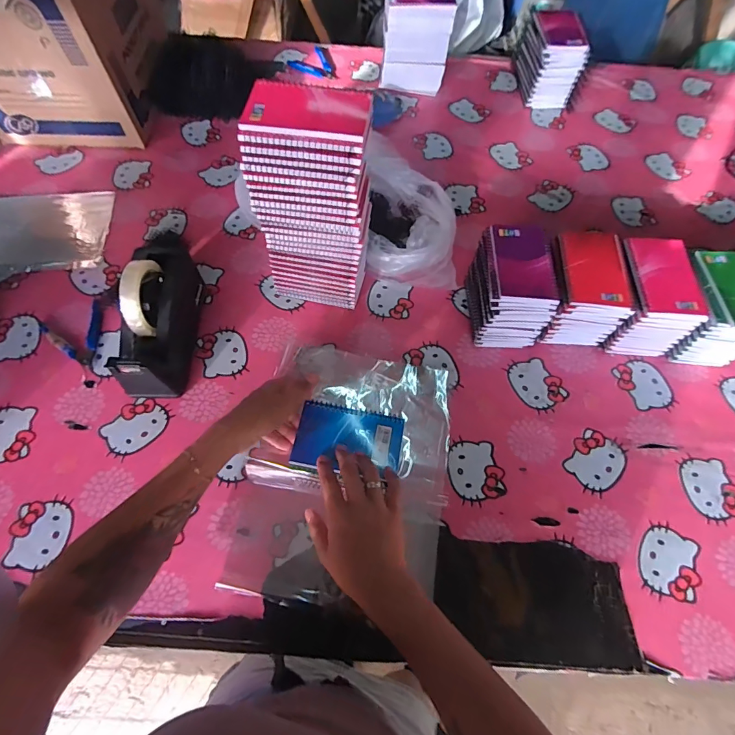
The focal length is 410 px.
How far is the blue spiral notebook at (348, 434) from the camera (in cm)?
51.4
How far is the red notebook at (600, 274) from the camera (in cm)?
58.2
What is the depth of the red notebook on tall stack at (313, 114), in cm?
43.8
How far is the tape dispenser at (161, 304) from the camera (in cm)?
58.7
